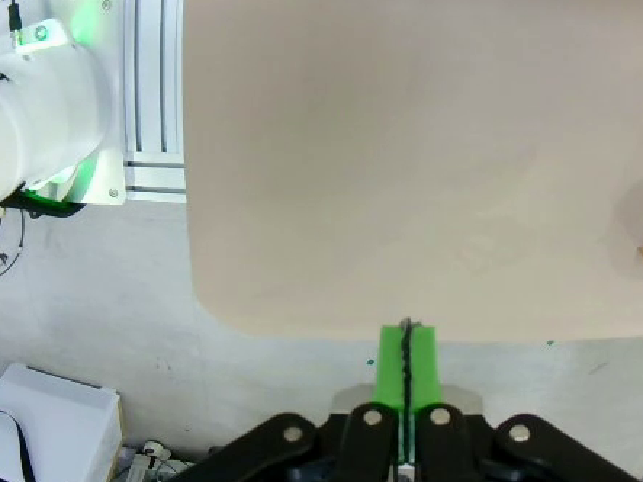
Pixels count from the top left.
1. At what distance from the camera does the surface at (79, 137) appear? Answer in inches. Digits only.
18.8
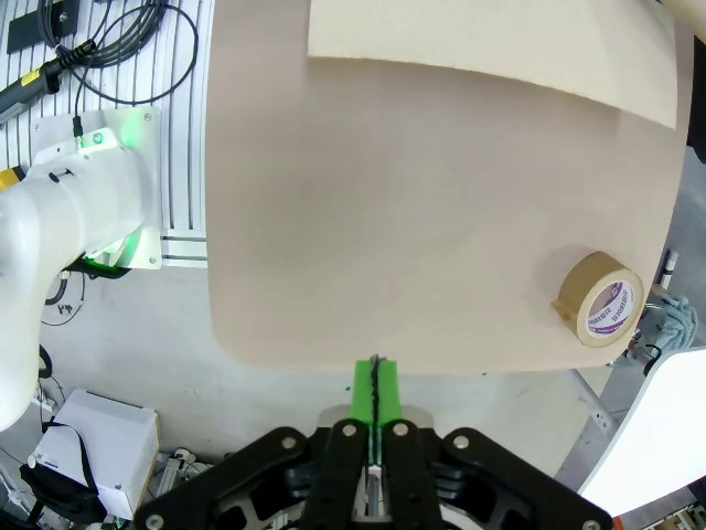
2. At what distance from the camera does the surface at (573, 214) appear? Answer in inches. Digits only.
16.2
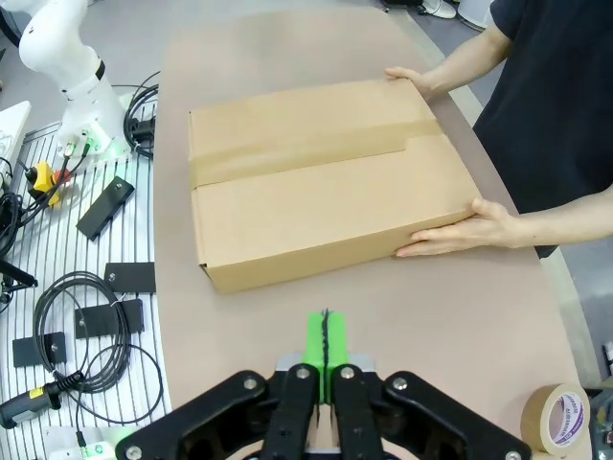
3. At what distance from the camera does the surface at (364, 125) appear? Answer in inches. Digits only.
17.6
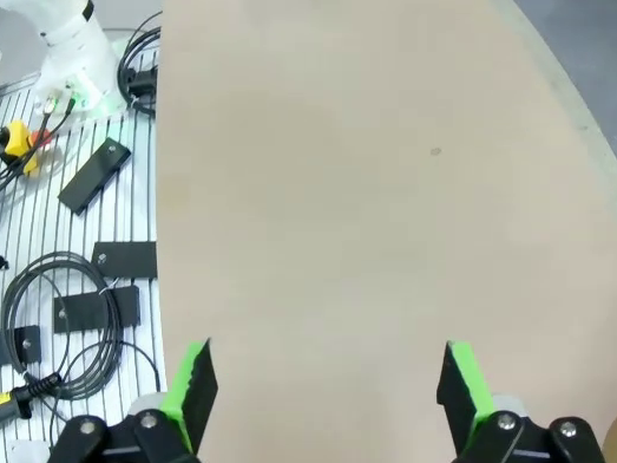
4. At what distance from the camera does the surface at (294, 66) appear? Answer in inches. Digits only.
22.7
